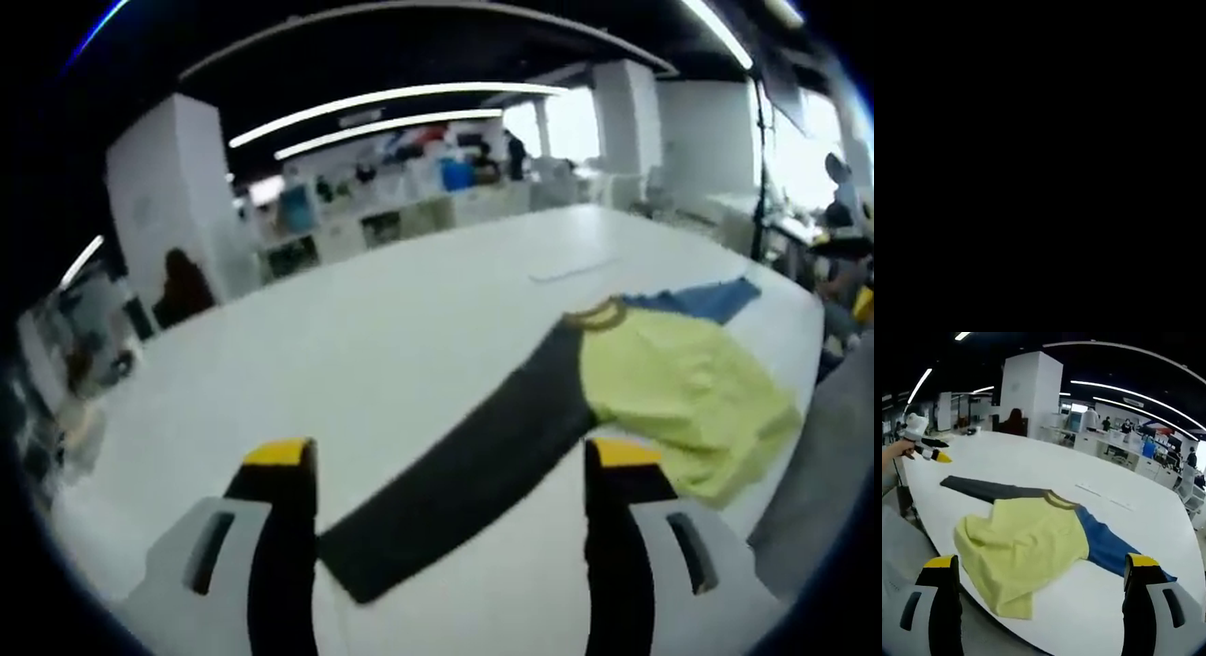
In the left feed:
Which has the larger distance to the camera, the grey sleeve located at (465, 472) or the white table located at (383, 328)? the white table
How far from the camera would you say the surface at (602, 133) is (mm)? 3455 mm
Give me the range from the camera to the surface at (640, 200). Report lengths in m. 3.106 m
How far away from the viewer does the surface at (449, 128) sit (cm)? 487.6 cm
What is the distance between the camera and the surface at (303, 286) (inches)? 32.9 in
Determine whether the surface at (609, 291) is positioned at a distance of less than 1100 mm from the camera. yes
